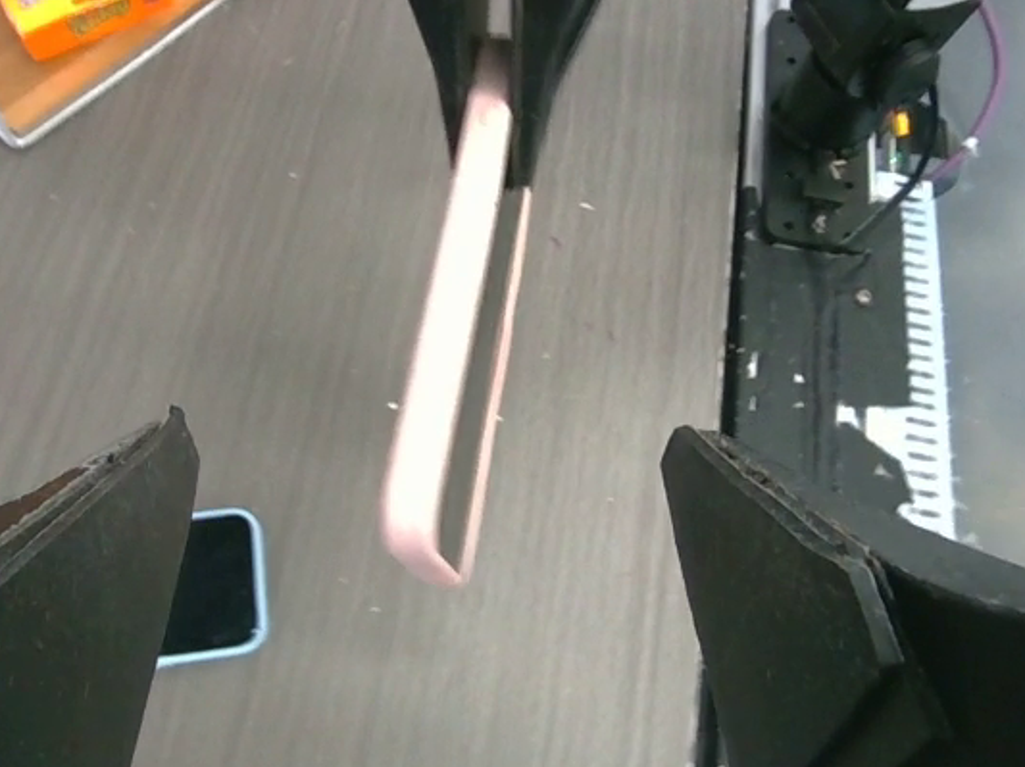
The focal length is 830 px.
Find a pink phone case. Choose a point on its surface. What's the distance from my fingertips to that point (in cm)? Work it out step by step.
Where the fingertips would meet: at (433, 442), depth: about 14.9 cm
Pink phone case: at (477, 202), depth: about 21.1 cm
Ahead = object depth - fingertip depth = 21.1 - 14.9 = 6.2 cm
Right of the fingertips: about 1.0 cm
Down from the fingertips: about -5.3 cm
Distance = sqrt(ahead^2 + right^2 + down^2) = sqrt(6.2^2 + 1.0^2 + (-5.3)^2) = 8.2 cm
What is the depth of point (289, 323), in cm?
50.6
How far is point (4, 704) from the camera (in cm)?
8.3
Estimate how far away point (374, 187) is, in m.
0.547
